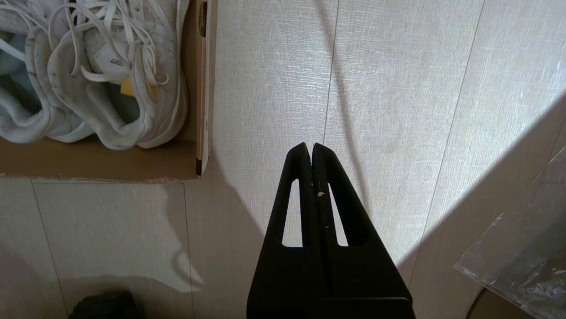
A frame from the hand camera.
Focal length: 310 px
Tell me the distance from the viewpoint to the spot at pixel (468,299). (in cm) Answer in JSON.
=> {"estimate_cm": 60.3}
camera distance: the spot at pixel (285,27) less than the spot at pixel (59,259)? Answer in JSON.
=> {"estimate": true}
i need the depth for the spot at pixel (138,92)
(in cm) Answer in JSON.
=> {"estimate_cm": 26.9}
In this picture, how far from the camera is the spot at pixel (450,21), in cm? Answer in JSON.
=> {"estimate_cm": 40.6}
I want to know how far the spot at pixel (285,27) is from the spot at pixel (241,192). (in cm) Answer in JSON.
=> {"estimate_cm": 23.7}
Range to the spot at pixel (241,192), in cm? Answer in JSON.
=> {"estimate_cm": 45.9}
